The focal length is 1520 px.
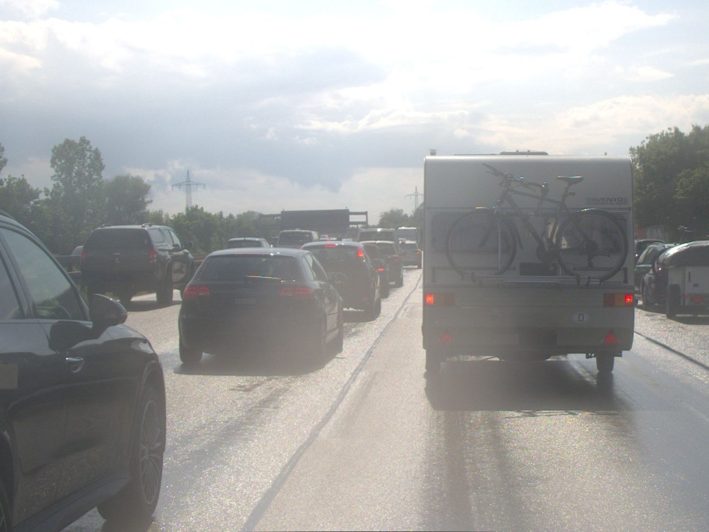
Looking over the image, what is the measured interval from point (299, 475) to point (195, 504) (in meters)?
1.30

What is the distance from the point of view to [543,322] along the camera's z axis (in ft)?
49.7

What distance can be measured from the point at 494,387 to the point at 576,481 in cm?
584

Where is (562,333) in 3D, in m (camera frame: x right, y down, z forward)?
(2.08, 0.67, 15.16)

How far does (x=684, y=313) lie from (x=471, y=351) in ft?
46.3

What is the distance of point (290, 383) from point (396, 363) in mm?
2842

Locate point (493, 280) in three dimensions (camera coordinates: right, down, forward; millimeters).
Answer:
(1350, 139, 14773)

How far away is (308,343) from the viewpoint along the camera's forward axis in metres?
17.7

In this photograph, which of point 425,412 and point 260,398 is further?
point 260,398

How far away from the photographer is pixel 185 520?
8.21 m

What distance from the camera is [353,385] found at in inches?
618

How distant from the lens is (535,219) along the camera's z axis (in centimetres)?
1483

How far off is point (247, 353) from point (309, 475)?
25.8 feet

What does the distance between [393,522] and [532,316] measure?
22.9ft

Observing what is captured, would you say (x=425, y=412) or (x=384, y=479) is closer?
(x=384, y=479)

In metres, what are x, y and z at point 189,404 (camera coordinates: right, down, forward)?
(-1.51, 1.26, 13.95)

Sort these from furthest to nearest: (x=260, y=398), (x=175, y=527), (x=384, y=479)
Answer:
1. (x=260, y=398)
2. (x=384, y=479)
3. (x=175, y=527)

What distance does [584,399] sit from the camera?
49.2ft

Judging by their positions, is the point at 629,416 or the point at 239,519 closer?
the point at 239,519

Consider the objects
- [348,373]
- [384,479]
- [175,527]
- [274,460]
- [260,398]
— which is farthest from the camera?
[348,373]

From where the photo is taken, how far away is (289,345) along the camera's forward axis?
17.5 meters

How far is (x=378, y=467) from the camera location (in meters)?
10.2

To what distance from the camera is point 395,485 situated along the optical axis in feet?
31.0
